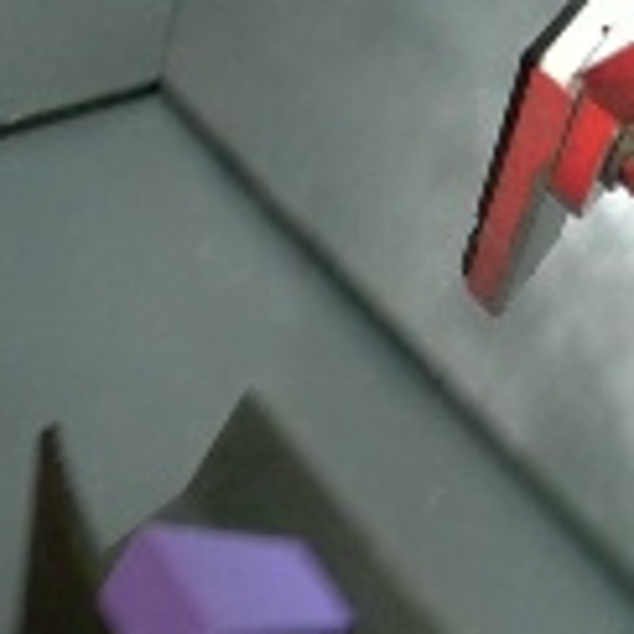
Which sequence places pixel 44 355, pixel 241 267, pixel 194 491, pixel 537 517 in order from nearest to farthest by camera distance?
pixel 194 491
pixel 44 355
pixel 537 517
pixel 241 267

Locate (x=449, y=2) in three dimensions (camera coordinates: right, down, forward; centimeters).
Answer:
(7.7, -13.9, 47.4)

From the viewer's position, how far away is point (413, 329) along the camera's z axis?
1.417 feet

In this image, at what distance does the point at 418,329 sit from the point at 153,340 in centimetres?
13.8

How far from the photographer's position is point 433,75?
46.4 centimetres

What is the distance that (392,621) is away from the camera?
298 millimetres

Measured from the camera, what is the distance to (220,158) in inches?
19.51

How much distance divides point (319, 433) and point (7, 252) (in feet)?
0.542

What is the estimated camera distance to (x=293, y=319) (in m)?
0.429

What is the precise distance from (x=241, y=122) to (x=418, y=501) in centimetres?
20.7

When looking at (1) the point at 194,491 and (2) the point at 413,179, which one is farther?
(2) the point at 413,179

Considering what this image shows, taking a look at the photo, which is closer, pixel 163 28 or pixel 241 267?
pixel 241 267

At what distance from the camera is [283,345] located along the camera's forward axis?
0.414 meters

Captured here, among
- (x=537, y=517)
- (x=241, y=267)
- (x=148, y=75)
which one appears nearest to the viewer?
(x=537, y=517)

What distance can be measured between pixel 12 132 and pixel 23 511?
203 millimetres

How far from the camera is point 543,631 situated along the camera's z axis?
36.0 cm

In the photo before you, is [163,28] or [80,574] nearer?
[80,574]

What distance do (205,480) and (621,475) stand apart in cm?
19.6

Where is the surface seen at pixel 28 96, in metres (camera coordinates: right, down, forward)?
(-0.164, -0.094, 0.445)

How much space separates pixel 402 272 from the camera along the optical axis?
441 millimetres

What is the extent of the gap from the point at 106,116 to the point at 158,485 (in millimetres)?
217

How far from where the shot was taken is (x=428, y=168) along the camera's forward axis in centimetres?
45.1

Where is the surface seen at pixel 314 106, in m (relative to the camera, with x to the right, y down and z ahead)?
(-0.002, -0.094, 0.479)
